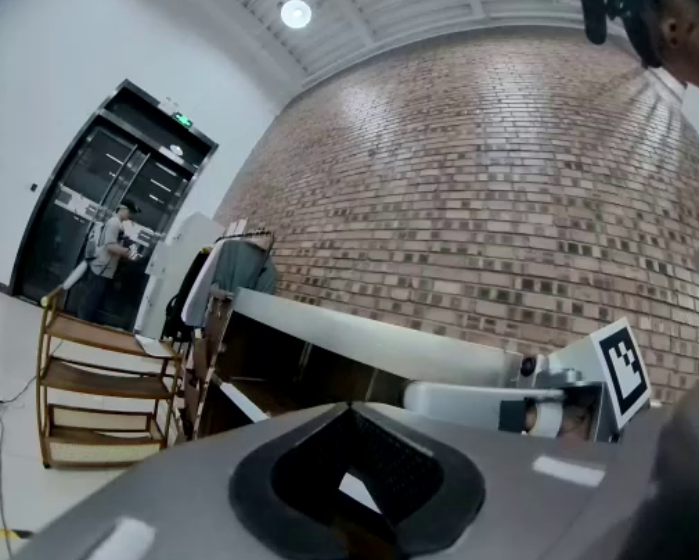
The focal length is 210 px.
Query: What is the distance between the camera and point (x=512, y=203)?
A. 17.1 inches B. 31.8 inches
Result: B. 31.8 inches
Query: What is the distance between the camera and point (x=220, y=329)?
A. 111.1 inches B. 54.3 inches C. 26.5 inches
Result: C. 26.5 inches
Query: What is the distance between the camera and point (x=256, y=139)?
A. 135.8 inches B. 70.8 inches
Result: A. 135.8 inches
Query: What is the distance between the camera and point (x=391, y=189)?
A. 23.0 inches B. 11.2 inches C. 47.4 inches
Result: C. 47.4 inches
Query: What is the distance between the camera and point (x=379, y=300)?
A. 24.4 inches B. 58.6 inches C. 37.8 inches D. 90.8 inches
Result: C. 37.8 inches
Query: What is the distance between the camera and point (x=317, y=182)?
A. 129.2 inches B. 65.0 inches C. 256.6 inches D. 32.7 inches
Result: B. 65.0 inches
